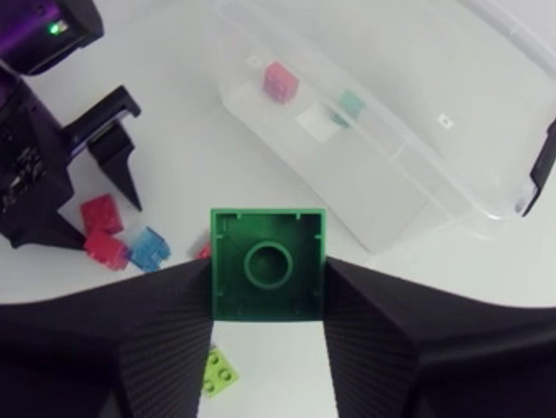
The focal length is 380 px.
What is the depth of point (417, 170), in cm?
17.4
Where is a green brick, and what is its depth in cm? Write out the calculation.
Location: (267, 267)
Edges: (268, 209), (268, 321)
Size in pixels = 321 - 209 = 112 px
Real size ~ 3.2 cm
Depth = focal length * real size / size in pixels = 380 * 3.2 / 112 = 10.9 cm
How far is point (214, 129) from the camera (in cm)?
37.3
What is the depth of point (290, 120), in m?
0.291
